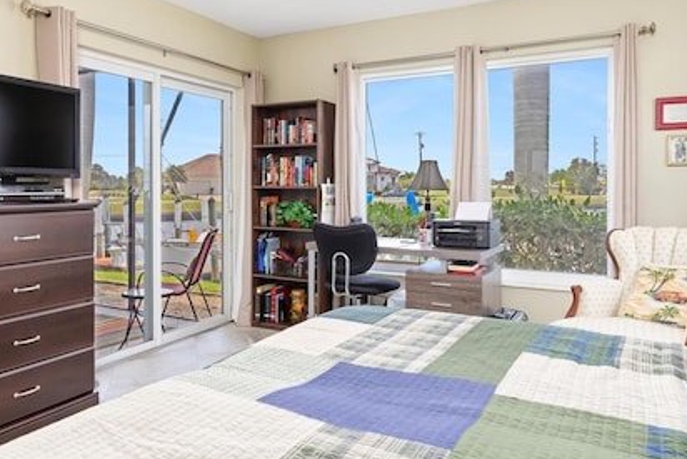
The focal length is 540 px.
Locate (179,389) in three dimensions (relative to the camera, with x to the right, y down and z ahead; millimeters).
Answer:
(-428, 413, 1436)

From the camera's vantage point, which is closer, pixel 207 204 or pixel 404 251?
pixel 404 251

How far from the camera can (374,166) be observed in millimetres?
4816

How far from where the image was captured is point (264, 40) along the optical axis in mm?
5107

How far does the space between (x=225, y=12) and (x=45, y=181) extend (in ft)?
6.95

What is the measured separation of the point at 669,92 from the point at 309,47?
2903 millimetres

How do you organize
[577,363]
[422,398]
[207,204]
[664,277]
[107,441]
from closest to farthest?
[107,441]
[422,398]
[577,363]
[664,277]
[207,204]

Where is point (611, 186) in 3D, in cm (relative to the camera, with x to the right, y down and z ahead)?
(190, -31, 386)

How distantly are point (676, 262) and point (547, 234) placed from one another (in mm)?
1105

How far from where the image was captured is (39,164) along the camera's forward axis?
9.44 feet

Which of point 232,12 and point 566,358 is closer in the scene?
point 566,358

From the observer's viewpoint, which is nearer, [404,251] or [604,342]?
[604,342]

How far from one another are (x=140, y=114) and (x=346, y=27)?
1.93 meters

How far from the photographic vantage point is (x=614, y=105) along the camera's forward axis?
374 centimetres

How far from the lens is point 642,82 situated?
369 centimetres

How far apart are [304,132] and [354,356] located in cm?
325

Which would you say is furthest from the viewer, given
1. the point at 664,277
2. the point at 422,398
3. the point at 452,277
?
the point at 452,277

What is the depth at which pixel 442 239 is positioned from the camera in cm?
379

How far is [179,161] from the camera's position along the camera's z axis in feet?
14.5

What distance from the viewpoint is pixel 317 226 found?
3954 millimetres

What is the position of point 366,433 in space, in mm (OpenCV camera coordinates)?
(49, 448, 1240)

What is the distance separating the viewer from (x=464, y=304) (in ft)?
11.9

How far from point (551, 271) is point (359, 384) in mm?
3065
